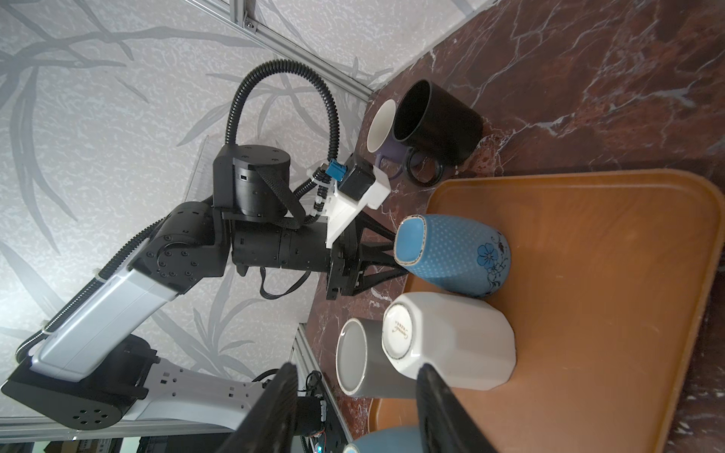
1. Turn the image upside down: which of the blue dotted mug near (x=451, y=250) or the black mug near (x=436, y=125) would now appear higher?
the blue dotted mug
2. Does the blue dotted mug near (x=451, y=250) fail to be farther from the lens than the lilac mug near (x=389, y=150)?
yes
3. A shout from the camera bounces off each object. Which of the blue dotted mug near (x=451, y=250) or the lilac mug near (x=389, y=150) sends its echo back quicker?
the blue dotted mug
4. Rotate this image 180 degrees: would the blue dotted mug near (x=451, y=250) then appear higher than the black mug near (x=436, y=125)?
yes
